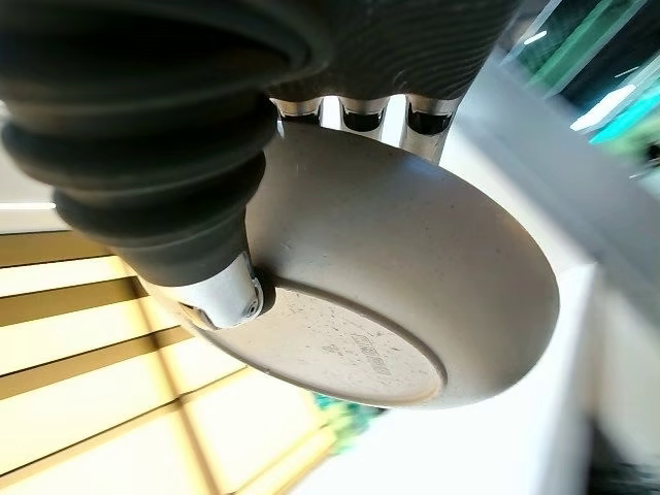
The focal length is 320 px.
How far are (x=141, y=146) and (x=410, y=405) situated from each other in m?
0.18

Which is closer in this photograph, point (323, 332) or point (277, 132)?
point (277, 132)

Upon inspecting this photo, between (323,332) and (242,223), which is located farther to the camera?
(323,332)

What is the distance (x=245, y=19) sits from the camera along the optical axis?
0.04m

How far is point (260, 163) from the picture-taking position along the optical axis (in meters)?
0.07

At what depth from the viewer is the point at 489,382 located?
13.3 cm

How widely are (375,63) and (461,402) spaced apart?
14.6cm

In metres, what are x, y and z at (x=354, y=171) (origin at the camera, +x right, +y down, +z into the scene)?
(0.011, -0.026, 0.092)

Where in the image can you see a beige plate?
[413,279]

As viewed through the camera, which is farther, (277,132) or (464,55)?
(277,132)

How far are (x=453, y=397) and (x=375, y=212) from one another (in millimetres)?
105

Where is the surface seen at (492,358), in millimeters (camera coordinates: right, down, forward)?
(66, 36, 122)

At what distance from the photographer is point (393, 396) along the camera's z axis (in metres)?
0.19

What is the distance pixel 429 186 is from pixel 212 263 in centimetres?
6.5

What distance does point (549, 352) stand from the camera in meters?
0.45

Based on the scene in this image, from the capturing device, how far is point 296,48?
4.9cm

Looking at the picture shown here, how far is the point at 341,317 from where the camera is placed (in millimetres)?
119

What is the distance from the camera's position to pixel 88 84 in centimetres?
4.0
